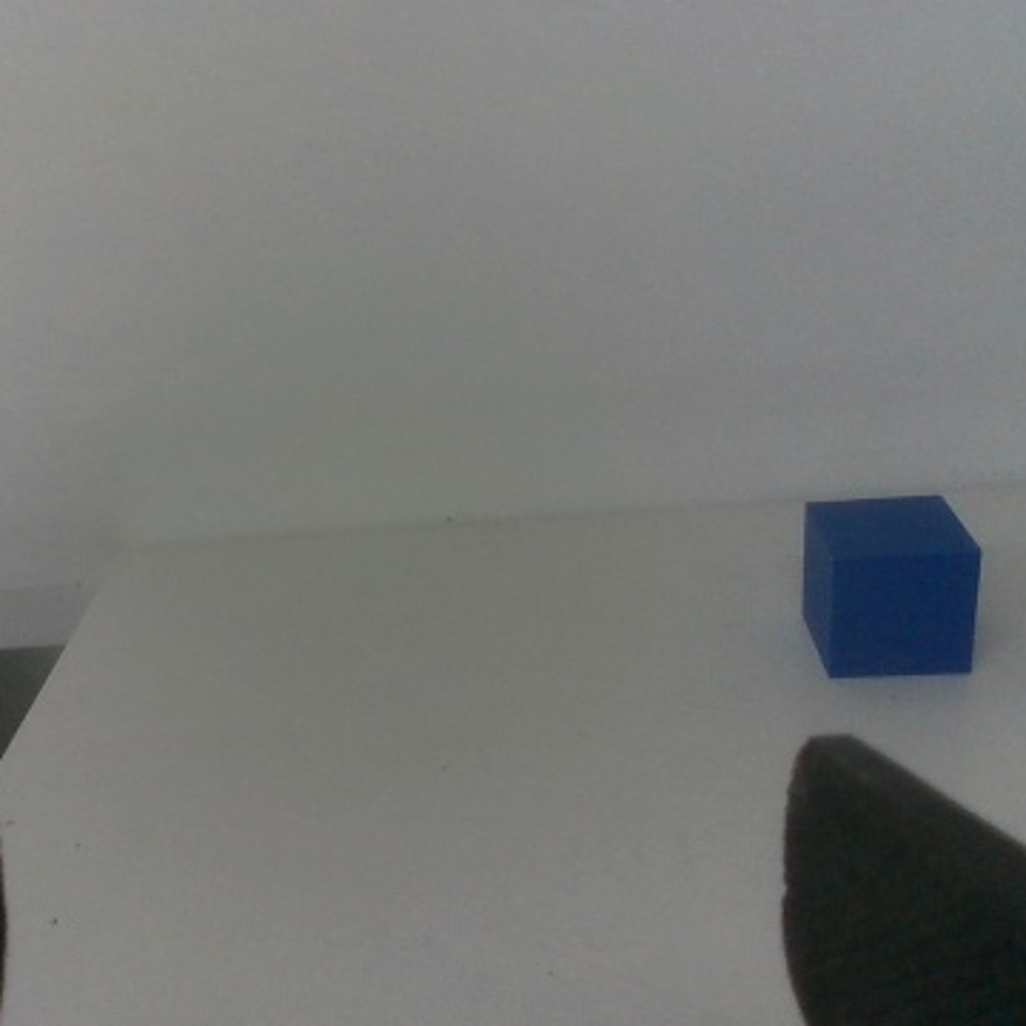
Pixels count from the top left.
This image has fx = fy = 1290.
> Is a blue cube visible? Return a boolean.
true
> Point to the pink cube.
no pink cube in view
